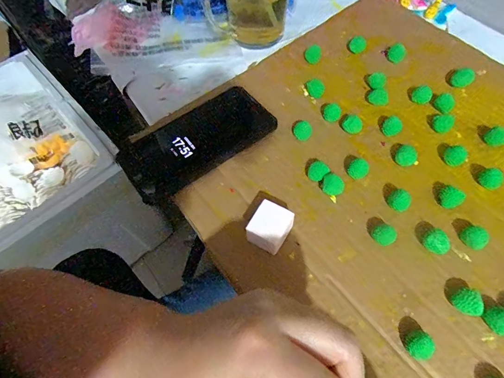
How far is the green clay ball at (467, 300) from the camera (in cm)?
25.1
